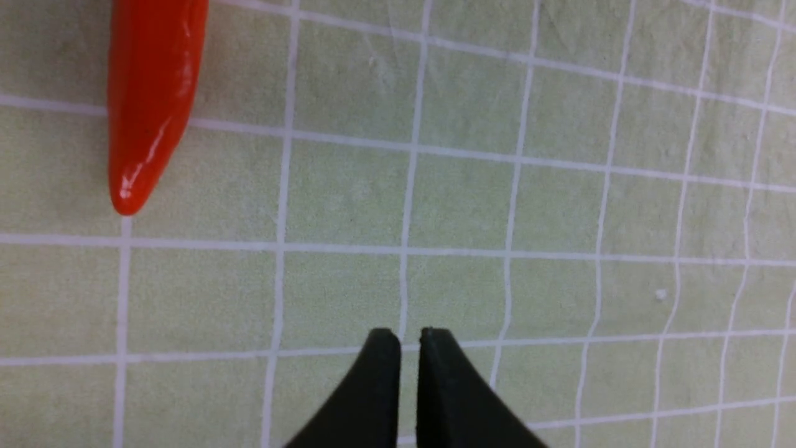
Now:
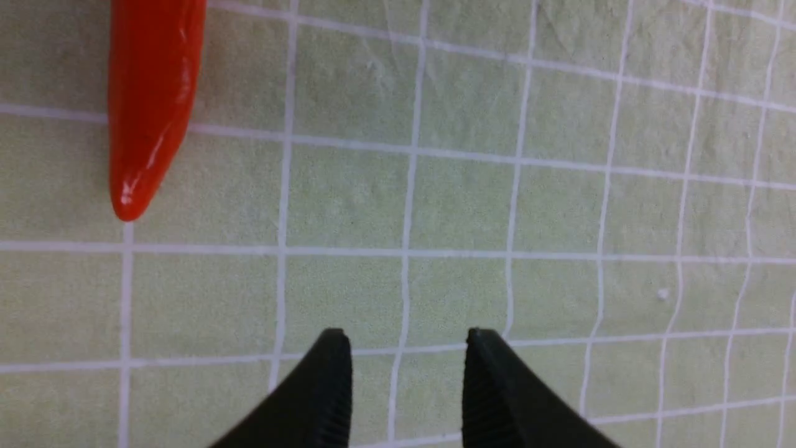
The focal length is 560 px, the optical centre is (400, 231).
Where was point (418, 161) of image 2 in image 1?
[419, 159]
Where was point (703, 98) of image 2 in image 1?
[703, 100]
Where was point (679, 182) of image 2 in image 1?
[678, 183]
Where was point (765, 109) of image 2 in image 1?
[765, 112]
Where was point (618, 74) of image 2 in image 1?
[619, 75]
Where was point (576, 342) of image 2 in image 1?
[573, 342]
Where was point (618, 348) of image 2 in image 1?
[615, 348]
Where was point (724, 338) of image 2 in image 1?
[720, 339]
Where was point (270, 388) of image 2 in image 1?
[269, 385]
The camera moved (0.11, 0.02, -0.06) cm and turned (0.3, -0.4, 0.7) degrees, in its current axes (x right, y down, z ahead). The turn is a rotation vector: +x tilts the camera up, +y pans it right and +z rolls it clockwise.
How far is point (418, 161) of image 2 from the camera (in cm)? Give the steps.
In image 1: (419, 159)
Lens distortion: small
With the camera's turn undone = (419, 159) rotated by (-0.3, 0.4, -0.7) degrees = (422, 162)
Parallax in x = 422 − 418 = 4 px, too small to triangulate
Depth by eye ≈ 21.2 cm
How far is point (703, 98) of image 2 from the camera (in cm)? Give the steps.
In image 1: (703, 100)
Lens distortion: small
With the camera's turn undone = (703, 100) rotated by (-0.3, 0.4, -0.7) degrees = (706, 99)
Parallax in x = 706 − 703 = 3 px, too small to triangulate
Depth by eye ≈ 26.5 cm
